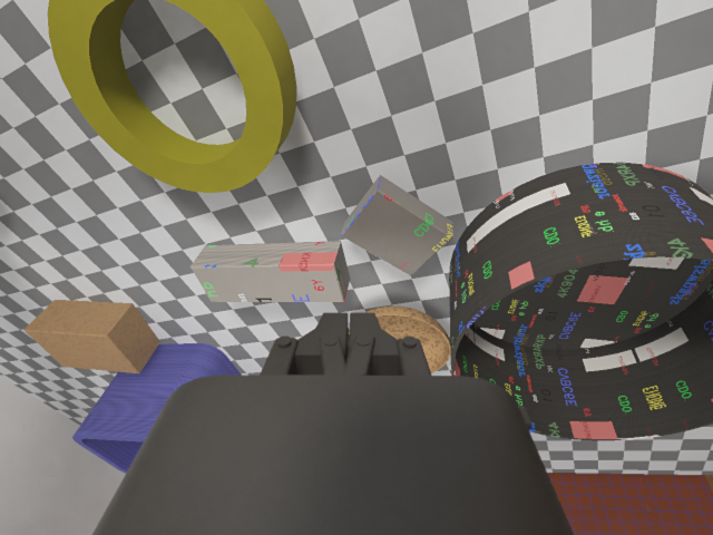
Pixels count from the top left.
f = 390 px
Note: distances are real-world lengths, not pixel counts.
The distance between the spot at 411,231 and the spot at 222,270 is 13 centimetres.
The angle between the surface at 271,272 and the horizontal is 1°.
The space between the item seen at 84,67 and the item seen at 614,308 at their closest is 12 centimetres.
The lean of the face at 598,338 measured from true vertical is 90°.
